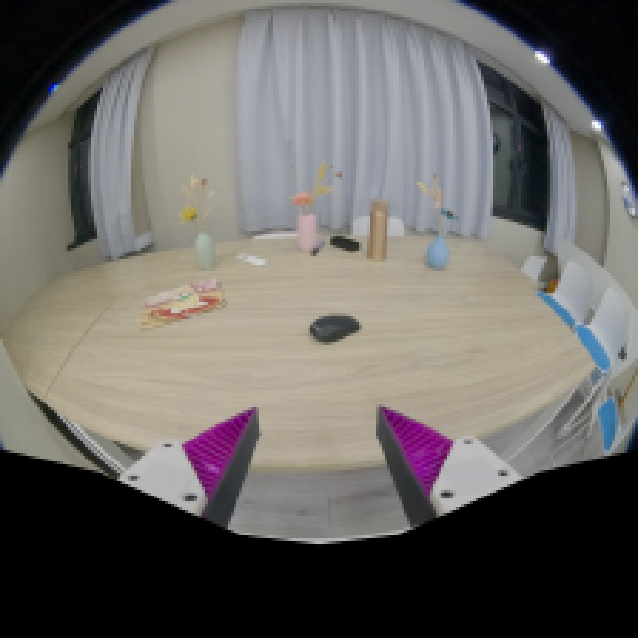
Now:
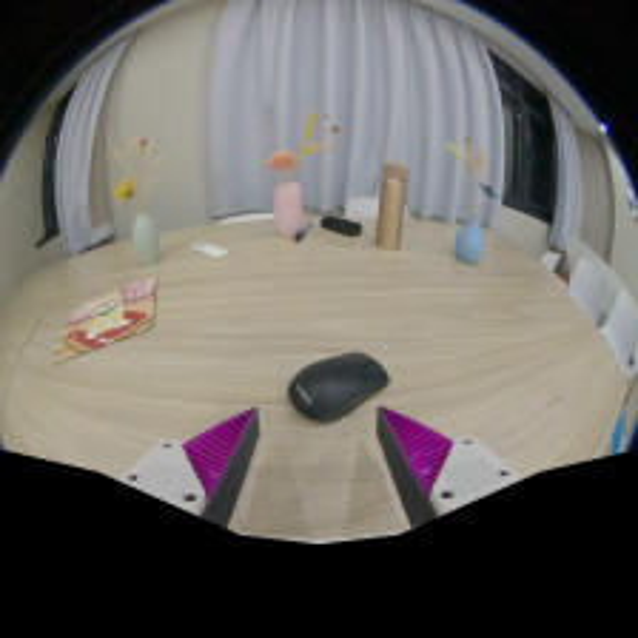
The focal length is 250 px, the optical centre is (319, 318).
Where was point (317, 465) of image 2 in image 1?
[323, 360]
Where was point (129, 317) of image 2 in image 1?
[205, 301]
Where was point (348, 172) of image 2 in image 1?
[354, 195]
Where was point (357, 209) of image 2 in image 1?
[361, 227]
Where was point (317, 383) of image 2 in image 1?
[324, 324]
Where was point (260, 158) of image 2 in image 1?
[282, 184]
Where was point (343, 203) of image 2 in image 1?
[350, 221]
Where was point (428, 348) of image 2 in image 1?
[387, 316]
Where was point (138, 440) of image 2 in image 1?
[227, 357]
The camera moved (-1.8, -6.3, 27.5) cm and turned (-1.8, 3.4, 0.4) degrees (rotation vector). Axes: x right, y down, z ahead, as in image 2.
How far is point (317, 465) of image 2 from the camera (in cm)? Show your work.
In image 1: (323, 360)
Lens distortion: too large to triangulate
Depth ≈ 18.9 cm
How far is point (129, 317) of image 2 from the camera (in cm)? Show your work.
In image 1: (205, 301)
Lens distortion: too large to triangulate
Depth ≈ 33.9 cm
